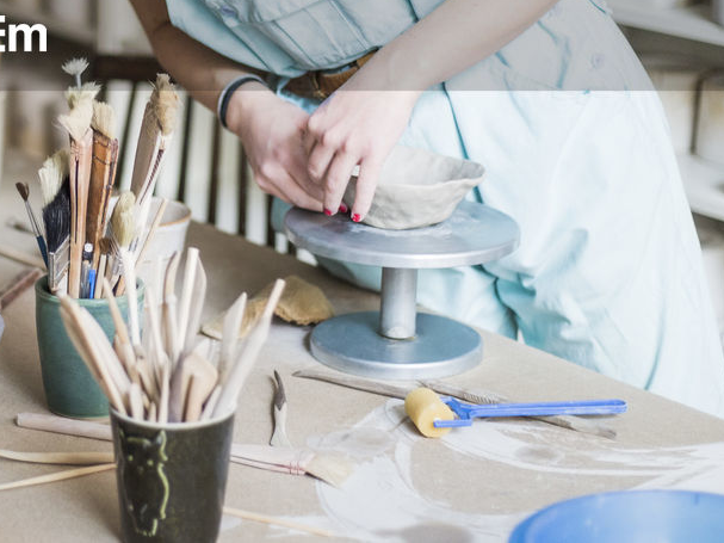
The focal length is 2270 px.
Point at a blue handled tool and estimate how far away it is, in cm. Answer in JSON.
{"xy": [528, 408], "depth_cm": 173.6}
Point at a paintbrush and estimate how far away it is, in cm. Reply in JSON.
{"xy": [237, 451], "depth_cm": 168.1}
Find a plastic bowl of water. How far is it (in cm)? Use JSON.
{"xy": [667, 520], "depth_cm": 150.8}
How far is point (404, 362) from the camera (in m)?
1.811
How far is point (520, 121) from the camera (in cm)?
208.4
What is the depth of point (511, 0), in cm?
200.1
